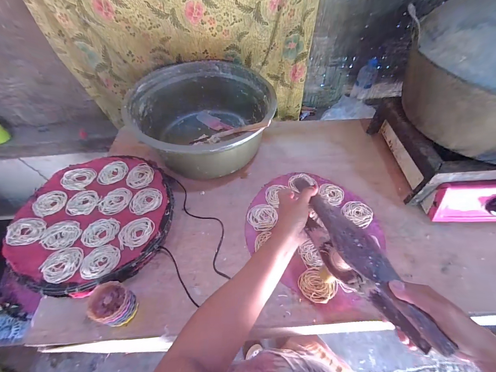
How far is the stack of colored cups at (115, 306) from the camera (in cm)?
42.0
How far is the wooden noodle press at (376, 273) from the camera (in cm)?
37.4
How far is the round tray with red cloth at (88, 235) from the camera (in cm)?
55.1
